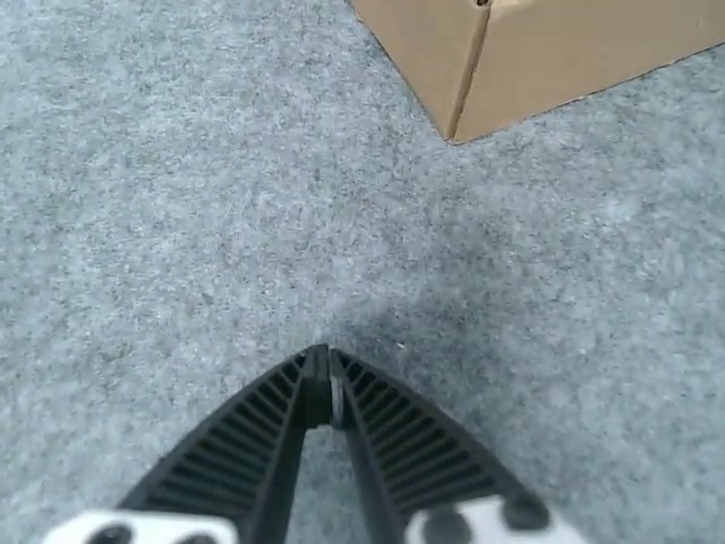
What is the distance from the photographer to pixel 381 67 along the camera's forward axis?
22.9 centimetres

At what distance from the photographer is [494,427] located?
0.547 feet

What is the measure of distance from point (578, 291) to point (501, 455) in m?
0.067

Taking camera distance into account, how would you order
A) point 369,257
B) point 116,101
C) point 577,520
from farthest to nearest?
point 116,101 > point 369,257 > point 577,520

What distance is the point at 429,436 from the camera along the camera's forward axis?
0.307 ft

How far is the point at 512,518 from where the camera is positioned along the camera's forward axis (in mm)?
74

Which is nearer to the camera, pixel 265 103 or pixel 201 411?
pixel 201 411

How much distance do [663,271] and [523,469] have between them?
0.094 meters

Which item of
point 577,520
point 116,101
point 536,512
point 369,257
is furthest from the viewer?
point 116,101

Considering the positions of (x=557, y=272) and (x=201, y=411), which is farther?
(x=557, y=272)

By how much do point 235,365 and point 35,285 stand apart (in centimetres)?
7.6

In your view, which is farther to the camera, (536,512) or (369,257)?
(369,257)

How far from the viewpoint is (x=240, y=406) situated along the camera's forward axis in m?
0.104

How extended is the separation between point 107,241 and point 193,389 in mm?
64

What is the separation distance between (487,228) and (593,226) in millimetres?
42

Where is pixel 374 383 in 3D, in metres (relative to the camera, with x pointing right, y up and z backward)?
(0.003, -0.024, -0.112)

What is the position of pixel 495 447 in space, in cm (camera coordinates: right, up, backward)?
(4.3, -5.6, -16.4)

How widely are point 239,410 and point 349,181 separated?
119mm

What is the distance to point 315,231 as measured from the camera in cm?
19.2

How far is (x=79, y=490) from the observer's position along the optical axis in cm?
15.3

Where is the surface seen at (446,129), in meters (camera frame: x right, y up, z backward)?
(0.035, 0.058, -0.208)

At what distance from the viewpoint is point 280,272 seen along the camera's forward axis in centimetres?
18.5

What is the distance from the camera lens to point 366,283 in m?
0.185
